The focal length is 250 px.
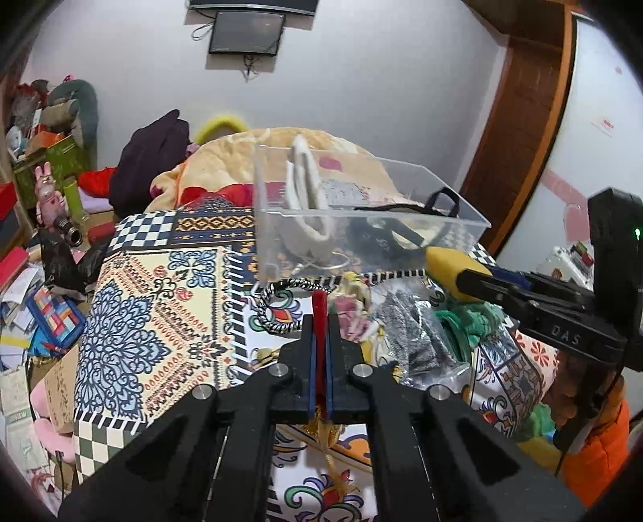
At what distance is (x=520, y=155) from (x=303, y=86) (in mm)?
1769

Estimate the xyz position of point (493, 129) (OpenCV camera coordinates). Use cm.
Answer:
(156.3, -118.8, 162.3)

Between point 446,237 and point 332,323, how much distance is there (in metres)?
0.187

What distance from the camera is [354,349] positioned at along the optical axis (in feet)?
0.304

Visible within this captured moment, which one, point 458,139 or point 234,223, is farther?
point 458,139

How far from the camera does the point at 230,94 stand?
3.802 ft

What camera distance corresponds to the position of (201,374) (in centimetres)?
14.2

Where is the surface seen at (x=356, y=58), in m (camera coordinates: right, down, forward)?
(0.219, -1.304, 1.195)

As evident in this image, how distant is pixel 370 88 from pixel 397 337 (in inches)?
68.48

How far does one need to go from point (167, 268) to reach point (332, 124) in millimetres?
1609

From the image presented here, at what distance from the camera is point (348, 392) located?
0.071m

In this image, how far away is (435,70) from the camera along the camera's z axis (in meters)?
1.338

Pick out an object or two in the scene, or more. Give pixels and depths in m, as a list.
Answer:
- red velvet pouch (320, 317): 0.106 m

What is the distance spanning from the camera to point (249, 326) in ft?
0.592

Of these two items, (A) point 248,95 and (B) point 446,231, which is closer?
(B) point 446,231

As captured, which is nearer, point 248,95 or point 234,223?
point 234,223

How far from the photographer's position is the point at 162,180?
55.0cm

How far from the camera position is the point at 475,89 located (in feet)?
4.903
